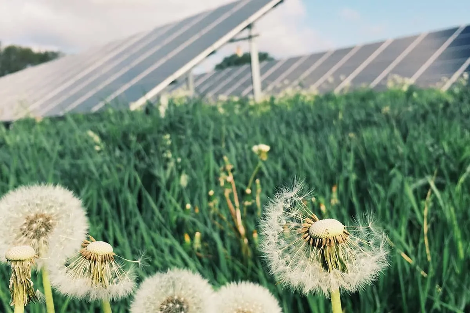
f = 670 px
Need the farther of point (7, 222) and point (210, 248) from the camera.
point (210, 248)
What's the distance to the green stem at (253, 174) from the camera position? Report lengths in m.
0.662
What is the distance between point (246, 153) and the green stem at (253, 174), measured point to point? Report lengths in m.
0.089
